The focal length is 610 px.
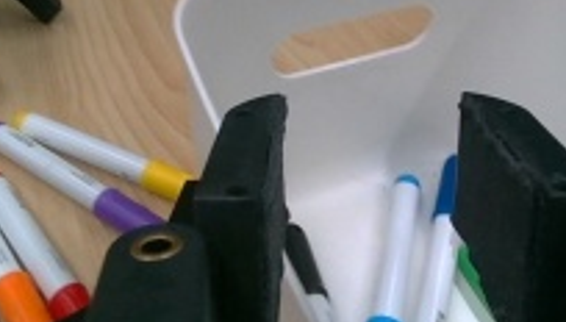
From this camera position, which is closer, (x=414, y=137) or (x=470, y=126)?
(x=470, y=126)

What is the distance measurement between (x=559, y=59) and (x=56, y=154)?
10.71 inches

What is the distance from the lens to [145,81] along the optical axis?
393 millimetres

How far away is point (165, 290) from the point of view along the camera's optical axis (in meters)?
0.064

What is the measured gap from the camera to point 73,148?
1.110 feet

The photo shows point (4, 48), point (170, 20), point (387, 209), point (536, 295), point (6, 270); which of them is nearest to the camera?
point (536, 295)

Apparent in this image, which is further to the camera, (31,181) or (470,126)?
(31,181)

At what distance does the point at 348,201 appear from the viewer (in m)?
0.333

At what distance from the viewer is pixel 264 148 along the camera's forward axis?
85 millimetres

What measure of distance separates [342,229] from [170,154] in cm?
10.9

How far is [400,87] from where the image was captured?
314 millimetres

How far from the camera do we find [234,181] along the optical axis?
76 millimetres

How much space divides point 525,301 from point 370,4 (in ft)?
0.674

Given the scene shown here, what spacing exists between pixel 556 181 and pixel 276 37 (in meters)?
0.193

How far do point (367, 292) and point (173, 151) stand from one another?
13.8 centimetres

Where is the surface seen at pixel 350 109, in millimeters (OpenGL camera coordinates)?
(35, 27, -309)

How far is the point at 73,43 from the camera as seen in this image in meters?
0.415

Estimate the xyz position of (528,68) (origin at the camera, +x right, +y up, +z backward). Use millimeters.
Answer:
(123, 46, -290)

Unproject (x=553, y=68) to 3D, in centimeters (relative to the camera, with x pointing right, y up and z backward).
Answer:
(13.0, 4.4, -27.9)

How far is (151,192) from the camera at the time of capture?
1.089ft

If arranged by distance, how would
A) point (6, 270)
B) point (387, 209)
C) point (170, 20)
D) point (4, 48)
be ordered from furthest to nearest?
point (170, 20) > point (4, 48) > point (387, 209) > point (6, 270)

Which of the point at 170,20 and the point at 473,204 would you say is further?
the point at 170,20

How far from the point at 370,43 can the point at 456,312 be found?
210 millimetres
